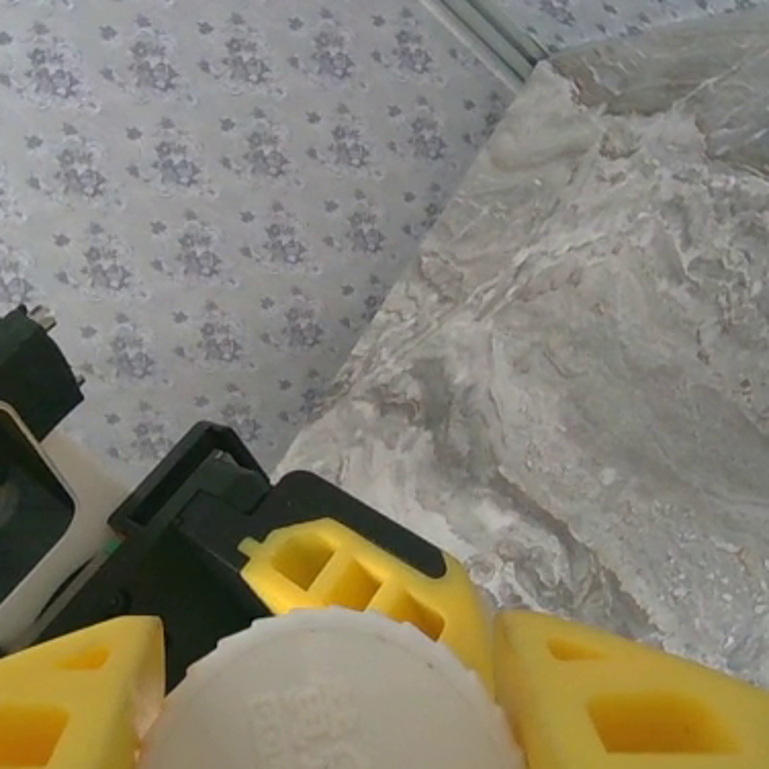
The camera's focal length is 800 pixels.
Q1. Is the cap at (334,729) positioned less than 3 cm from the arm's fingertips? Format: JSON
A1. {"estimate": true}

